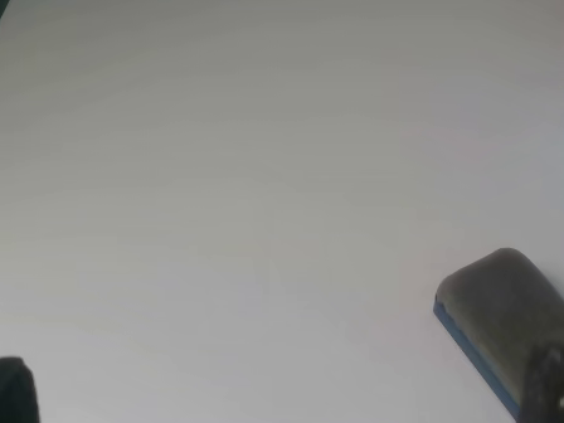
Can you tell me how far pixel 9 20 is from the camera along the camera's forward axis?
58.4cm

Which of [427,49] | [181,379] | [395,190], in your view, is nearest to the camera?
[181,379]

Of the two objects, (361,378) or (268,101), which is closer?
(361,378)

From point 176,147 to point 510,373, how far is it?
24.1 cm

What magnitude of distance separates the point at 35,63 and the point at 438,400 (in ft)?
1.190

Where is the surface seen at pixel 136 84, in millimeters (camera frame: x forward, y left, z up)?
(528, 102, 89)

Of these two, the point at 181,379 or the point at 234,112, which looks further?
the point at 234,112

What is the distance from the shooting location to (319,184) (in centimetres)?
46.8

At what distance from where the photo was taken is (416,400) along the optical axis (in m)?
0.381

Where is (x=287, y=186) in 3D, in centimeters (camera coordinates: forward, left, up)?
(46.7, -0.3, 1.5)

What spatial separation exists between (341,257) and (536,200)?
124 mm

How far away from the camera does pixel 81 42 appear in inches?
22.09

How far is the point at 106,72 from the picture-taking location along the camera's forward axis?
538 millimetres

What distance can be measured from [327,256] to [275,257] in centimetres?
3.0

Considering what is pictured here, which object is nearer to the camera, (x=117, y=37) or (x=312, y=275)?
(x=312, y=275)

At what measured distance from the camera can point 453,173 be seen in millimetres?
475

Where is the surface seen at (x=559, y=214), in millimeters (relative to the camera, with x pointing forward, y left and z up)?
(456, -160, -1)

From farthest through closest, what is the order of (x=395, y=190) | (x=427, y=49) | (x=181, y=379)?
(x=427, y=49), (x=395, y=190), (x=181, y=379)

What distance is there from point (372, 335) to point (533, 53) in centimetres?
26.1

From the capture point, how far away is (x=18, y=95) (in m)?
0.525

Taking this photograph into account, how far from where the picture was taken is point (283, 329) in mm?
404

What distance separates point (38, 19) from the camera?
582mm

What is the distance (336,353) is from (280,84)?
208 mm
